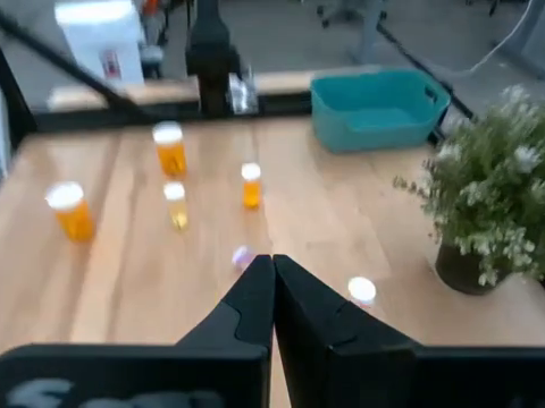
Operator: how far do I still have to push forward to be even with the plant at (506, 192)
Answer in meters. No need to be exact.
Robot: 0.19 m ahead.
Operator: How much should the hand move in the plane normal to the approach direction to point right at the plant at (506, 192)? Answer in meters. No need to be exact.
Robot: The sideways and vertical offset from the gripper's axis to the plant at (506, 192) is 0.22 m to the right and 0.04 m down.
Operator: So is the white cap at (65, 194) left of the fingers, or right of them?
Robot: My answer: left.
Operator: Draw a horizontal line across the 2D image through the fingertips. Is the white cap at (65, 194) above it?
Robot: Yes.
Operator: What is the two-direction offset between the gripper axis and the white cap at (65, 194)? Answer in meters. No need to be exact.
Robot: Go 0.23 m to the left and 0.09 m down.
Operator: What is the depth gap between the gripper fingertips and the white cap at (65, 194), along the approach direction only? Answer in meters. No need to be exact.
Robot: About 0.35 m along the axis.
